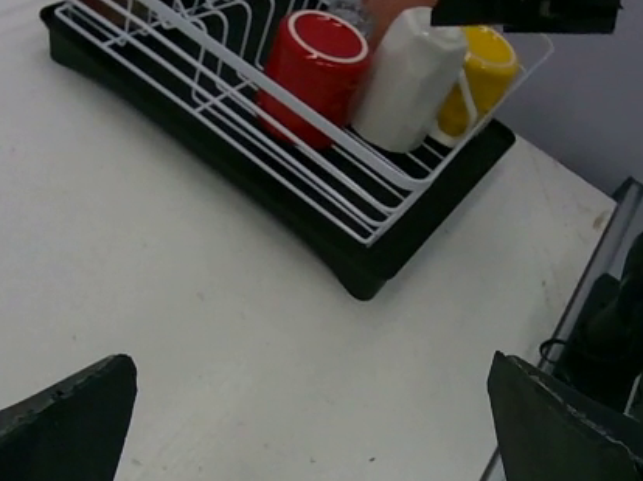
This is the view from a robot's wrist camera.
> If a tool must reach the white mug at (417, 64) from the side facing the red cup at (320, 55), is that right or left, from the camera's view?
Left.
> If the red cup at (320, 55) had been mistakenly moved to exactly where the white mug at (417, 64) is, which way would it need to go back in the image, right or left?
Left.
